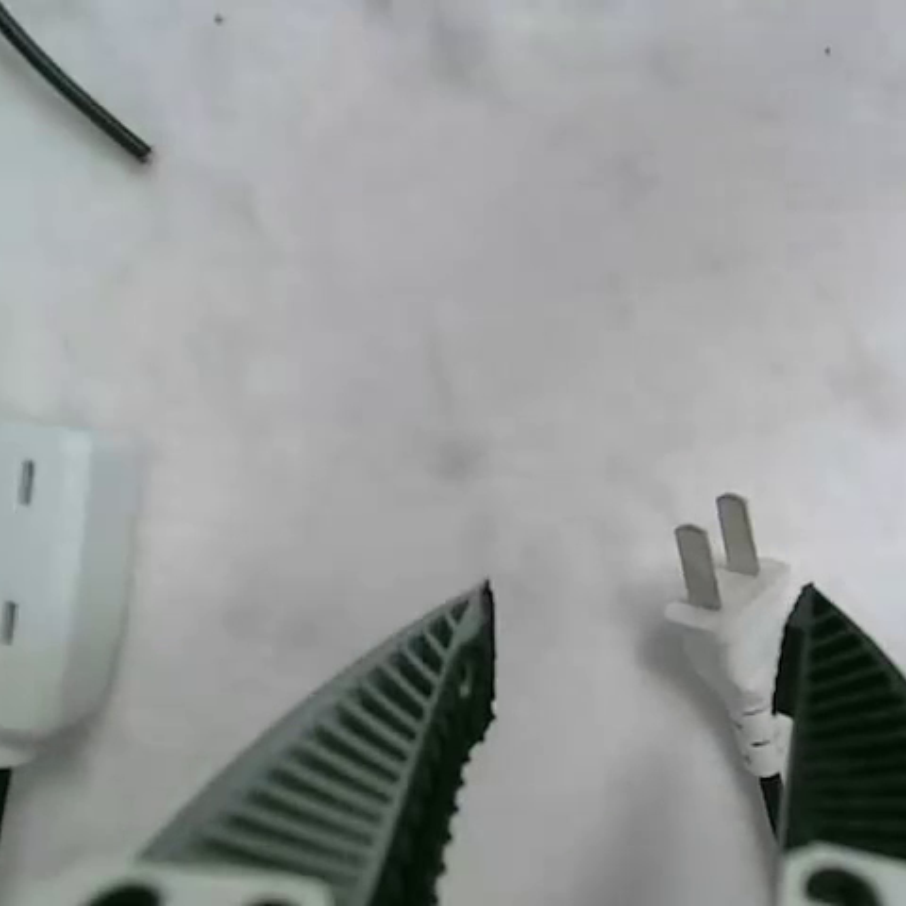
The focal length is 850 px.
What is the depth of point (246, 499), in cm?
16.4
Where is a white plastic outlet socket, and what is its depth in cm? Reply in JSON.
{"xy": [16, 569], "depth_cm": 15.1}
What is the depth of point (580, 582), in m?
0.170
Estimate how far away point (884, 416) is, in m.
0.171
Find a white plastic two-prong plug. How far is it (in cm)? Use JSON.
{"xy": [731, 633], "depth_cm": 16.1}
